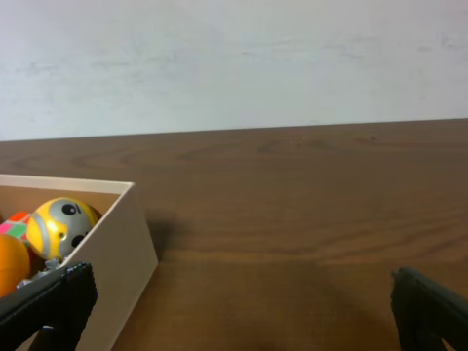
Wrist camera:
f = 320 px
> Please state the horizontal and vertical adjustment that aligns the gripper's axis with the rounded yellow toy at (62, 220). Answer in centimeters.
15.3 cm left, 7.8 cm down
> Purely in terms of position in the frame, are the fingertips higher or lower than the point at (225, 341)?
Higher
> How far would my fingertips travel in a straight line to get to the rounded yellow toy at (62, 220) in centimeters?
Approx. 23.3 cm
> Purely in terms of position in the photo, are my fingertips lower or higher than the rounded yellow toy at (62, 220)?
Lower
